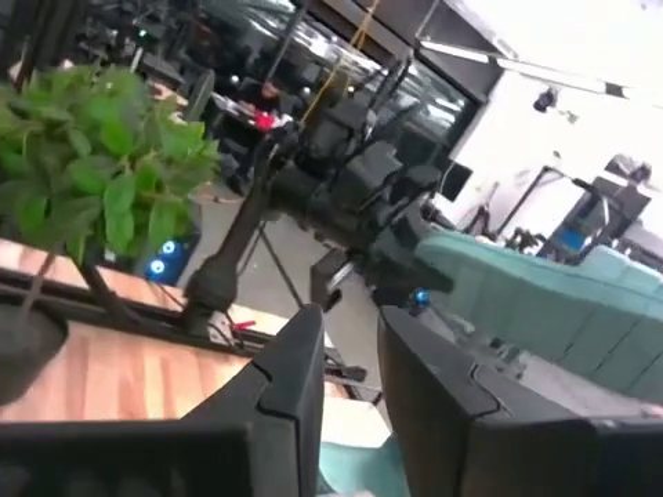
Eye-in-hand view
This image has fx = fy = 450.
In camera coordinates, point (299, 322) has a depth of 9 centimetres.
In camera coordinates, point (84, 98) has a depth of 40 centimetres.
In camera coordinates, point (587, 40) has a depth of 335 centimetres.
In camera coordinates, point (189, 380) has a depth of 76 centimetres.
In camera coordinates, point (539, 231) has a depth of 453 centimetres.
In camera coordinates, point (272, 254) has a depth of 392 centimetres.
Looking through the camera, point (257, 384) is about 7 centimetres away.
